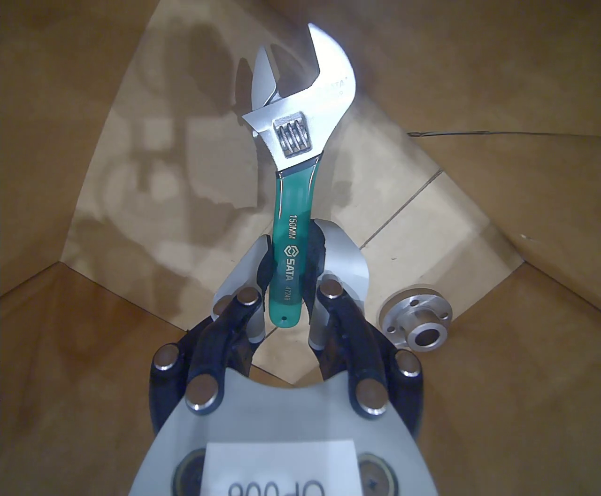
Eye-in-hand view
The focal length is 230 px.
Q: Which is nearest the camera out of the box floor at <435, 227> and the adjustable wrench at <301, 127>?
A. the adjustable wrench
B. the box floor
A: A
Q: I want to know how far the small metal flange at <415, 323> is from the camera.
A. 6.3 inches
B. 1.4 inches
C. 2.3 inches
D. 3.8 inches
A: A
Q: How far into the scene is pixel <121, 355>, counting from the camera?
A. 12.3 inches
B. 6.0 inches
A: B
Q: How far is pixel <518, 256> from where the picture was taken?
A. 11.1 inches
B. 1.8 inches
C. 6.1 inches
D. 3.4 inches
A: C
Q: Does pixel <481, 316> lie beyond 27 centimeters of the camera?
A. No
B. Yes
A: A
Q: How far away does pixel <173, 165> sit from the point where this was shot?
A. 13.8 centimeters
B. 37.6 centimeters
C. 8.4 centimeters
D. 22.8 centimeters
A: A
